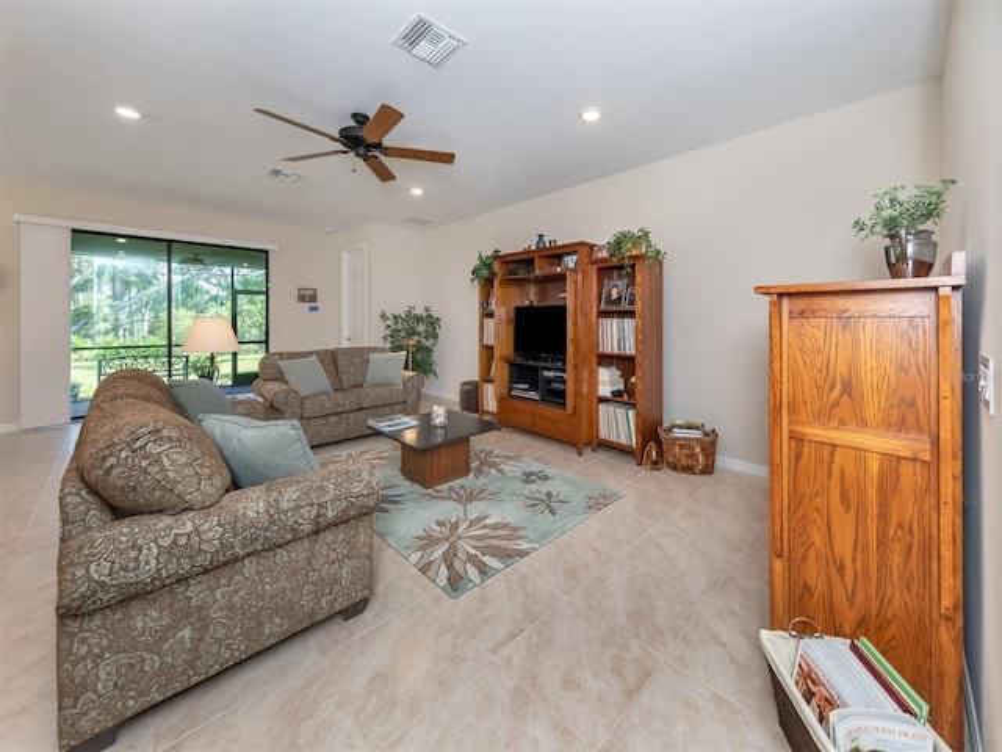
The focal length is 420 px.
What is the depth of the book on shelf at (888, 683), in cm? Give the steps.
Opposite edges: (852, 639), (927, 721)
True size ~ 29.2 cm
Size in pixels = sqrt((927 - 852)**2 + (721 - 639)**2) = 111 px
Distance = focal length * true size / size in pixels = 420 * 29.2 / 111 = 110.5 cm
